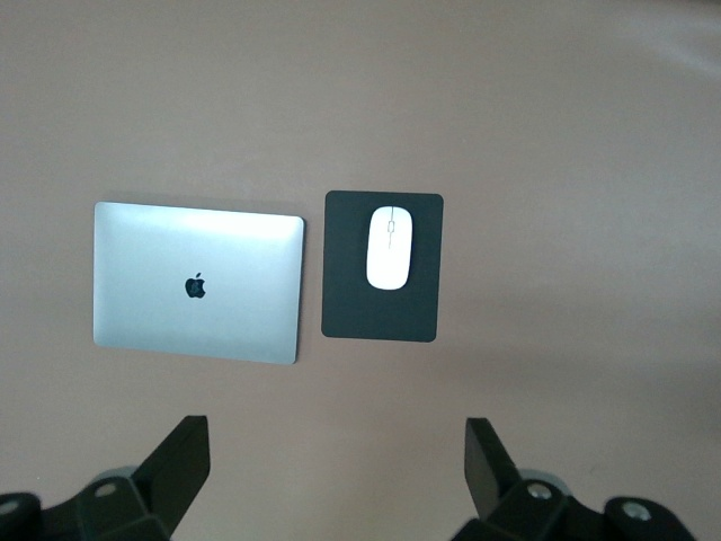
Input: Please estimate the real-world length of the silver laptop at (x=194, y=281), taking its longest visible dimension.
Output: 305 mm
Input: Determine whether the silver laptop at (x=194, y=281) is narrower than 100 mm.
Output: No
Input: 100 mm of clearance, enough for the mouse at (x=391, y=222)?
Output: Yes
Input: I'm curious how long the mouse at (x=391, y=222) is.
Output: 114 mm
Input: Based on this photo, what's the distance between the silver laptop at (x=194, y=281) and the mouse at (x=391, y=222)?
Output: 295 mm
